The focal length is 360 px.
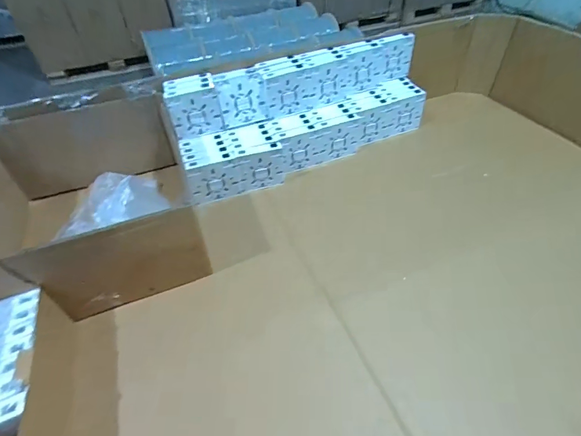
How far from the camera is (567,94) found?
2.397 feet

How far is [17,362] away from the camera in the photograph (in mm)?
367

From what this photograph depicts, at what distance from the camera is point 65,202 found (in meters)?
0.716

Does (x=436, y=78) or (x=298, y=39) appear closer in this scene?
(x=436, y=78)

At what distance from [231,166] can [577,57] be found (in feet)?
2.286

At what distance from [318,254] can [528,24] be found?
0.683 metres

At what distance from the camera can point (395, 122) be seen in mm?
777

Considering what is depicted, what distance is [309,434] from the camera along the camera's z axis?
41.4 centimetres

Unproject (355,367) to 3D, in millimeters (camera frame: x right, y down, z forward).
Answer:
(82, 188, 449)

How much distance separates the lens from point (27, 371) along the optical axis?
0.363m

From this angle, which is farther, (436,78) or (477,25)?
(436,78)

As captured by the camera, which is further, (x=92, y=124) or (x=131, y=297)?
(x=92, y=124)

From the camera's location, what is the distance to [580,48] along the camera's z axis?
0.680 m

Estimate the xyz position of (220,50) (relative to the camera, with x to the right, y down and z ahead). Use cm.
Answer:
(-48.5, -115.5, 245.3)

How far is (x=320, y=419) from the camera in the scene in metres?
0.422

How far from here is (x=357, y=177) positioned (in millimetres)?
709

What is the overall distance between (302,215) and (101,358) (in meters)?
0.369

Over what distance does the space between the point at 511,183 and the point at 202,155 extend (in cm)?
54.7

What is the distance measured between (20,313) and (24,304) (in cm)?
1.3

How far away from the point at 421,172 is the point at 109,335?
0.611 metres

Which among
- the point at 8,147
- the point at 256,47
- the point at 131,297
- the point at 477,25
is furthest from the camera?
the point at 256,47

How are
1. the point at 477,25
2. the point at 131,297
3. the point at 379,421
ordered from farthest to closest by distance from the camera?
the point at 477,25 → the point at 131,297 → the point at 379,421

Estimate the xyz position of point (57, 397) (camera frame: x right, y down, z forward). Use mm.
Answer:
(-262, 202, 401)
